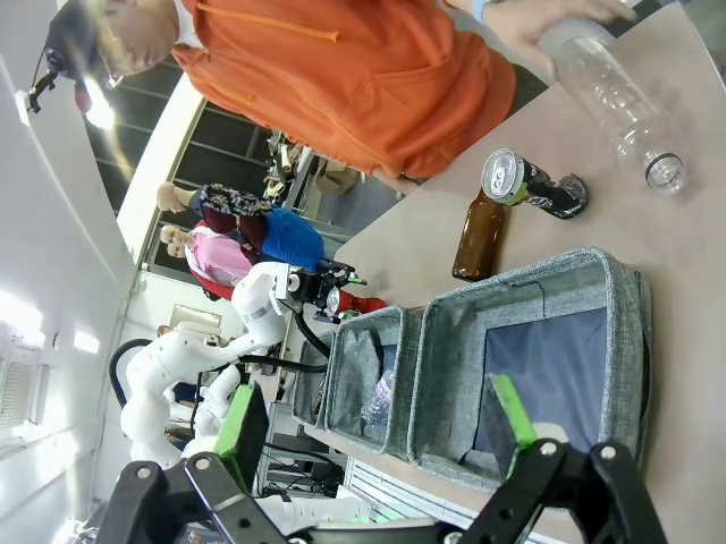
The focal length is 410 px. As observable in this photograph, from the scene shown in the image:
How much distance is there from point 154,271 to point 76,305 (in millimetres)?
2376

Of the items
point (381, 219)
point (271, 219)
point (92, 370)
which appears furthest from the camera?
point (92, 370)

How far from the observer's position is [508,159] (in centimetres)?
39.5

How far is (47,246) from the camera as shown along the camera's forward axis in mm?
2451

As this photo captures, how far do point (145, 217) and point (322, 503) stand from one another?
17.300 ft

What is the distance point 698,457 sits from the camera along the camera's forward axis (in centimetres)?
23.3

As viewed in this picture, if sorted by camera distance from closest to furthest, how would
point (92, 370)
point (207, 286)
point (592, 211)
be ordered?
point (592, 211) → point (207, 286) → point (92, 370)

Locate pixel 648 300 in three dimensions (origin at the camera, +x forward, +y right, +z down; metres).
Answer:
(0.320, 0.264, 0.019)

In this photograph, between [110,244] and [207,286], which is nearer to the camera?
[207,286]

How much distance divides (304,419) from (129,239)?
16.921ft

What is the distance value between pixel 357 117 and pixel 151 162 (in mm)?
5454

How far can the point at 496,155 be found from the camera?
409 mm

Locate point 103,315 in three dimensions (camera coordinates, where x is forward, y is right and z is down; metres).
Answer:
(4.242, -3.110, 0.425)

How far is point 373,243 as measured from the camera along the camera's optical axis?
1.061 metres

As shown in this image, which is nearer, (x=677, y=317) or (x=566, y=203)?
(x=677, y=317)

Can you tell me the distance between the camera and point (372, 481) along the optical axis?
3.287ft

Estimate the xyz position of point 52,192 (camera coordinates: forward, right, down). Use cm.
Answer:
(234.8, -226.5, -64.1)

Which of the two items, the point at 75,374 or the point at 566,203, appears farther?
the point at 75,374

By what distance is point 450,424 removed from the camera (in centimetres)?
52.0

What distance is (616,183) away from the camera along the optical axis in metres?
0.390

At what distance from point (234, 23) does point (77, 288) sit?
370.2 cm

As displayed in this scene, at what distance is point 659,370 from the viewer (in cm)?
29.8

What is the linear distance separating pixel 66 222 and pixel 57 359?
1238 mm
